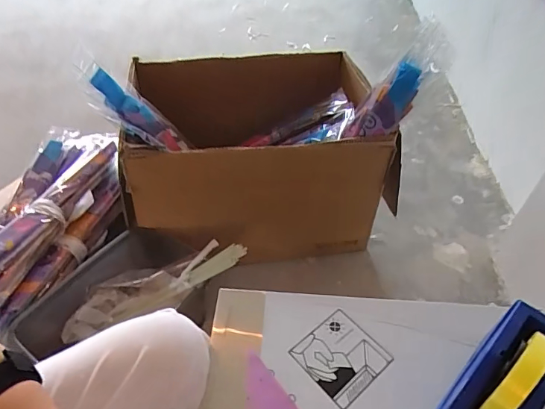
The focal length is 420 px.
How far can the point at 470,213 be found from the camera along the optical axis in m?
1.325

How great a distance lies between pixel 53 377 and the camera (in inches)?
15.60

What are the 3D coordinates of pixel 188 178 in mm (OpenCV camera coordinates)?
(-188, -59, 947)

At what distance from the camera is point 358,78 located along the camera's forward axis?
42.97 inches

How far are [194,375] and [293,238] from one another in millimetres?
664

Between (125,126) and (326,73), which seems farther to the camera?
(326,73)

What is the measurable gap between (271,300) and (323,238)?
0.557m

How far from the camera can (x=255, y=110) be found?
4.259ft

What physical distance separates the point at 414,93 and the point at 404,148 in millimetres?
723

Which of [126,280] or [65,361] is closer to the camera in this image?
[65,361]

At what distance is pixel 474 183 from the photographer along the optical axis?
133.6 centimetres

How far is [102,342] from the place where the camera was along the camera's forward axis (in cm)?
42.6

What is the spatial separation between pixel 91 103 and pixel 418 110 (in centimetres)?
114.9

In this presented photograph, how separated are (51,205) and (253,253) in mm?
523

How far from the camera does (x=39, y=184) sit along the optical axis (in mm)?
1183

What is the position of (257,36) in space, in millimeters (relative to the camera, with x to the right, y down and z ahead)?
(-79, -894, 2258)

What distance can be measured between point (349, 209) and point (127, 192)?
51.8cm

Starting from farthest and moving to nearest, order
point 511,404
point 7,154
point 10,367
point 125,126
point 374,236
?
point 7,154 > point 374,236 > point 125,126 > point 511,404 > point 10,367

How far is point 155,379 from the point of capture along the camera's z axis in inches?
16.49

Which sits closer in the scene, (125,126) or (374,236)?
(125,126)

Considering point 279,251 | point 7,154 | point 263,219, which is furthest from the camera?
point 7,154

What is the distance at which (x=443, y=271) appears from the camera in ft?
3.893

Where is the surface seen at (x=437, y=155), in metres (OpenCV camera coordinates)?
(0.584, -0.173, 1.517)
